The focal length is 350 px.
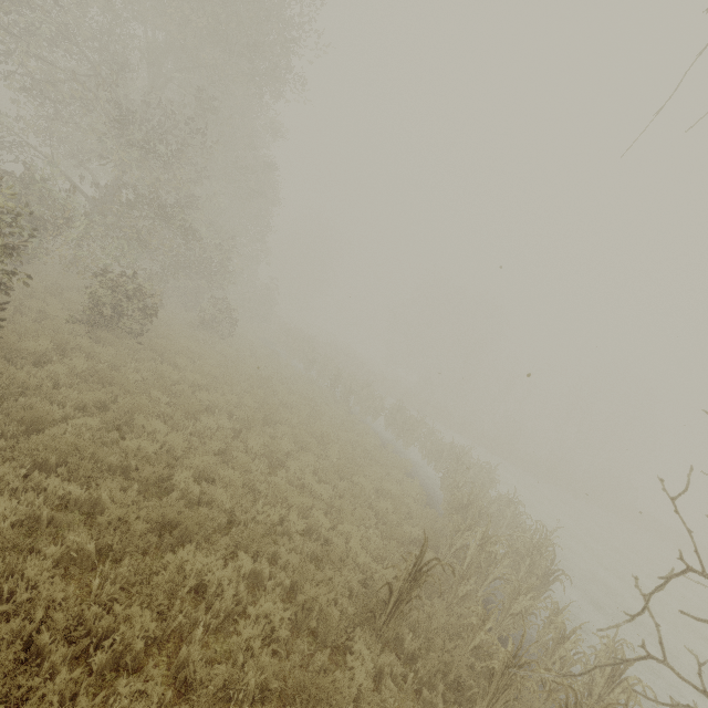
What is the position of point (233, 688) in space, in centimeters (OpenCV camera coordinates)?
(-136, 380, 402)

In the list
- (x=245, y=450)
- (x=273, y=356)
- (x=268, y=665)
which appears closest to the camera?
(x=268, y=665)

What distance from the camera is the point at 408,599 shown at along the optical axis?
5.36 meters

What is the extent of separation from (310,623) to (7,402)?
22.0 feet

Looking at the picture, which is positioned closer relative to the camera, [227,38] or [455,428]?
[227,38]

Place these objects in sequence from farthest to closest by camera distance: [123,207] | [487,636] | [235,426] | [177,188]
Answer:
[177,188] → [123,207] → [235,426] → [487,636]

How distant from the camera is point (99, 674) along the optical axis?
3.67m

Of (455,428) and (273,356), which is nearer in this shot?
(273,356)

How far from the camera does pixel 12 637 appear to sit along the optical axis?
134 inches

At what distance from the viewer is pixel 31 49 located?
12625 mm

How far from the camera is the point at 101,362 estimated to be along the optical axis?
10.0 metres

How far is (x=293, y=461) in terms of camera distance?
9578 mm

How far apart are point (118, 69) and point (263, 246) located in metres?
14.3

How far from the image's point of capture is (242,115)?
1930 centimetres

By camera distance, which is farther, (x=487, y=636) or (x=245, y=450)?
(x=245, y=450)

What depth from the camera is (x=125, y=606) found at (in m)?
4.20

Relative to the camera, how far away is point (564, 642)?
6625mm

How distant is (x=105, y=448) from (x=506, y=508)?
40.8 feet

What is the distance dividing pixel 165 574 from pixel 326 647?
2721 millimetres

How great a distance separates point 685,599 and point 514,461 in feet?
49.9
